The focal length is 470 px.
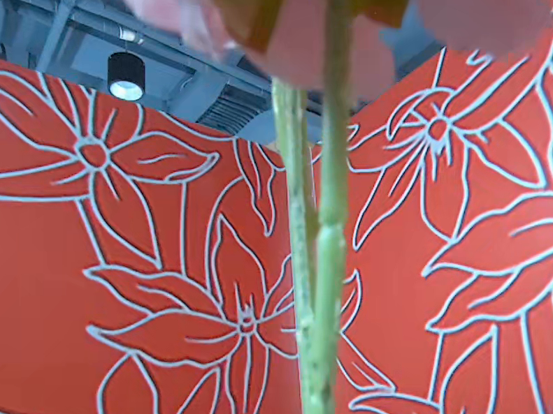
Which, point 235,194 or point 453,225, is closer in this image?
point 453,225

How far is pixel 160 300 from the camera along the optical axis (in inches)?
25.22

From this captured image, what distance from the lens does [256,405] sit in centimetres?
66.9

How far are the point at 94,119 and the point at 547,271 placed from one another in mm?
590

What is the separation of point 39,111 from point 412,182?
487 mm

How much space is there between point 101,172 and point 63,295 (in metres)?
0.16

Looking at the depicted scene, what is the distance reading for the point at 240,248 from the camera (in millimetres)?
743

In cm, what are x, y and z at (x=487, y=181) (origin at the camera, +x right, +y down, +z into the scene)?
(25.4, -2.7, 54.9)

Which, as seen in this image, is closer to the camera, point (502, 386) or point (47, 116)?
point (502, 386)

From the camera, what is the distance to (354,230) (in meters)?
0.73

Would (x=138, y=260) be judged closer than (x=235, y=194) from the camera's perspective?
Yes

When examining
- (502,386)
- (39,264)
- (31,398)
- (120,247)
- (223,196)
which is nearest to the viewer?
(502,386)

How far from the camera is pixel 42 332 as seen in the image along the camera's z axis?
54.8 centimetres

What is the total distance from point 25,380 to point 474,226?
0.54 meters

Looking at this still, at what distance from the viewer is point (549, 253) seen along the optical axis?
0.47 meters

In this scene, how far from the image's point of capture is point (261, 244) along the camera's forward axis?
0.77 meters

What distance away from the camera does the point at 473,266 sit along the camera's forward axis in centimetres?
54.3

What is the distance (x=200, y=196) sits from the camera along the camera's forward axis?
73.2 centimetres

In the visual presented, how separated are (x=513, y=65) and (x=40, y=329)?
0.61 meters

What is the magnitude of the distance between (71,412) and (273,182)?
1.483 feet

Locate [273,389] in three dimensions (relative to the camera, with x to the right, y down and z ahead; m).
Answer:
(-0.005, 0.264, 0.692)

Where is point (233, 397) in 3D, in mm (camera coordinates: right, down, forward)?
(-60, 258, 654)

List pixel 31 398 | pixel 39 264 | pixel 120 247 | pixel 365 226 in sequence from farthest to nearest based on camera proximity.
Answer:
1. pixel 365 226
2. pixel 120 247
3. pixel 39 264
4. pixel 31 398
